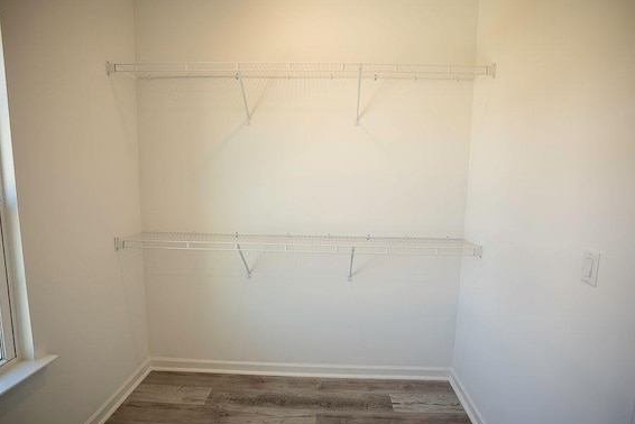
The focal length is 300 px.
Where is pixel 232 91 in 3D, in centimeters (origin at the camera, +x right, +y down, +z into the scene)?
(-56, -79, 204)

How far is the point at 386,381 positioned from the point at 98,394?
71.9 inches

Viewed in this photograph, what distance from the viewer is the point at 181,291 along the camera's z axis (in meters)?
2.19

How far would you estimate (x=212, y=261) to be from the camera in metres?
2.16

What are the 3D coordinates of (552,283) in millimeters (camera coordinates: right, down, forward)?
(979, 298, 1244)

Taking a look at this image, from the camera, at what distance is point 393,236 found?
2.08 metres

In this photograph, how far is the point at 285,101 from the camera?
2030mm

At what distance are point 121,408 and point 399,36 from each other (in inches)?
116

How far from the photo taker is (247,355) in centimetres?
222

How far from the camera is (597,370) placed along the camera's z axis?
3.35ft

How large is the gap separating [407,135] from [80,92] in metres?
1.89

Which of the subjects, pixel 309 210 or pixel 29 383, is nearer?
pixel 29 383

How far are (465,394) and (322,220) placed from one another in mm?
1472

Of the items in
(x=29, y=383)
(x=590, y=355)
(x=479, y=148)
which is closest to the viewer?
(x=590, y=355)

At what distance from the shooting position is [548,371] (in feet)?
4.08

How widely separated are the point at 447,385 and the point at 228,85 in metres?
2.57

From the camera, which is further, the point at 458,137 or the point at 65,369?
the point at 458,137

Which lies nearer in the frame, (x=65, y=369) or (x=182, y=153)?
(x=65, y=369)

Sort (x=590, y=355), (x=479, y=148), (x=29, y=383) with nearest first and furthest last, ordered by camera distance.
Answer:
(x=590, y=355)
(x=29, y=383)
(x=479, y=148)

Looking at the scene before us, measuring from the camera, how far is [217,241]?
2.03 meters

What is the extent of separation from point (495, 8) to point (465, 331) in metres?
1.98

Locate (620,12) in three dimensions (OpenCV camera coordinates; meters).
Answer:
(0.98, -0.64, 0.99)

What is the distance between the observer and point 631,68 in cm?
95
